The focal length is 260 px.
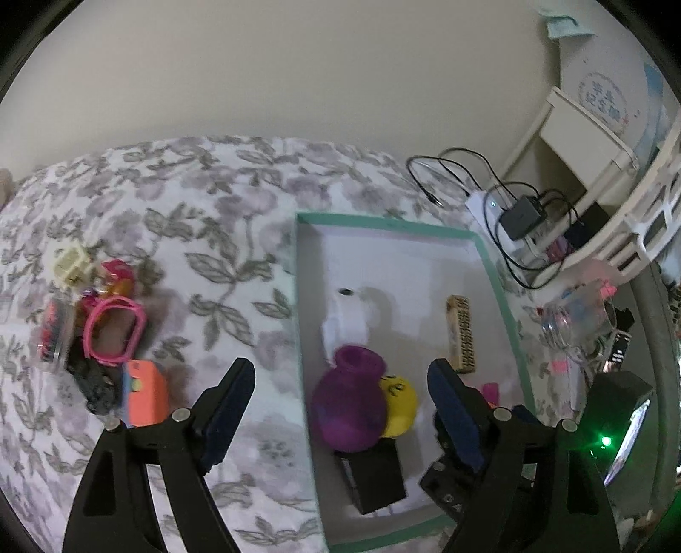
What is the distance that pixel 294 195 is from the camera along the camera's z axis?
0.292 metres

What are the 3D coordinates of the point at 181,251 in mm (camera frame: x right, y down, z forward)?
(-158, -41, 226)

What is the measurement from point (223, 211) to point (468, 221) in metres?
0.344

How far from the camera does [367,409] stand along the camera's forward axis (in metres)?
0.146

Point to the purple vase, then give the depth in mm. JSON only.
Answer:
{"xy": [351, 409], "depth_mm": 146}

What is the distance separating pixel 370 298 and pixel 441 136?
1.241 ft

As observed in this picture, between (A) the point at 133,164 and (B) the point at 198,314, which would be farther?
(A) the point at 133,164

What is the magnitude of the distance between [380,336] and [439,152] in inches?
16.22

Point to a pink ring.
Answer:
(113, 330)

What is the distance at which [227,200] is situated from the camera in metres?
0.268

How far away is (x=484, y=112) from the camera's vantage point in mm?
349

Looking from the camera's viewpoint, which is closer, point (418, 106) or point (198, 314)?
point (198, 314)

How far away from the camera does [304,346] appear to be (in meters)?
0.211

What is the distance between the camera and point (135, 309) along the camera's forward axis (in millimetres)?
167

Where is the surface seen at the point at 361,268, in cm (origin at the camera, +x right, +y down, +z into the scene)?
(2.3, -2.4, 26.2)

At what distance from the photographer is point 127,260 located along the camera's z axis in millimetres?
205

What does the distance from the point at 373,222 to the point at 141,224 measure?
26.4 centimetres

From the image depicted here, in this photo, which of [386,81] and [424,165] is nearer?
[386,81]

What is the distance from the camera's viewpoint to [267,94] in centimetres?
31.3

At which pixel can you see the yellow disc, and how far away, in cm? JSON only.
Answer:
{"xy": [398, 404], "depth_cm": 16.0}
